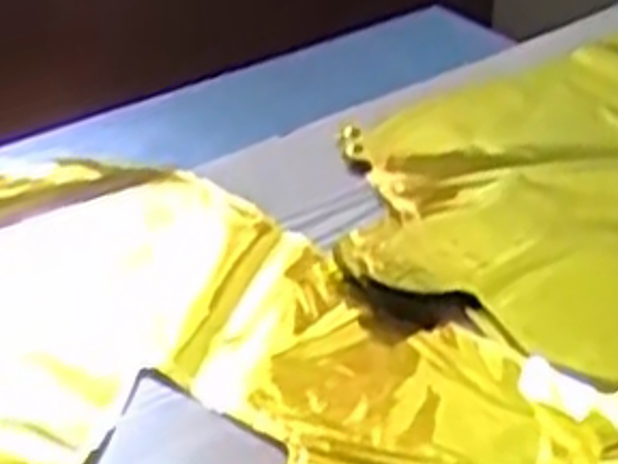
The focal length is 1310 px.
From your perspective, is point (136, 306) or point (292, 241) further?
point (136, 306)

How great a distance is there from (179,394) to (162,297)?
17.4cm

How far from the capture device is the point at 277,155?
2.241ft

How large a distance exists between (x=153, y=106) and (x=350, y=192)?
0.165 m

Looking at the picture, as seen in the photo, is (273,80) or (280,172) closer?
(280,172)

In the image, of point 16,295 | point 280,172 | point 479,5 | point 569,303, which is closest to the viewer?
point 569,303

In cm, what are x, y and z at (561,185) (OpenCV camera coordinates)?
(12.3, -2.2, 63.3)

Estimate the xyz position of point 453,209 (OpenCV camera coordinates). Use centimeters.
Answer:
(6.9, -1.1, 61.6)

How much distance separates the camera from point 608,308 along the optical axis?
55.1cm

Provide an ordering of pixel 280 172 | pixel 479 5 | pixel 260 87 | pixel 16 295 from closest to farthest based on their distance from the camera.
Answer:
pixel 16 295
pixel 280 172
pixel 260 87
pixel 479 5

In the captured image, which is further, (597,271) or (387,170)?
(387,170)

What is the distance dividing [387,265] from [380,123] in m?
0.130

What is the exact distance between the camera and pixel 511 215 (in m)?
0.608

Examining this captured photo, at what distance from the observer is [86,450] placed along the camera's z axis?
47.2 centimetres

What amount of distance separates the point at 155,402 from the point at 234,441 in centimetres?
3.6

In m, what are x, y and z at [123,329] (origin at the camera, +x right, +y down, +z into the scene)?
(-0.092, 0.048, 0.650)

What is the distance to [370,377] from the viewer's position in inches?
19.99

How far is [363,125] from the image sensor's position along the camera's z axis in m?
0.680

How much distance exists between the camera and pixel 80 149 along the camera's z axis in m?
0.713

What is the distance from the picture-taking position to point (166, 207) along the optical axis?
629 mm

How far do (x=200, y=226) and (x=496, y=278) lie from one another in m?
0.159

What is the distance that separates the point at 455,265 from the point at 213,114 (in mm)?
250

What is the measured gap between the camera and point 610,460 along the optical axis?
1.524ft
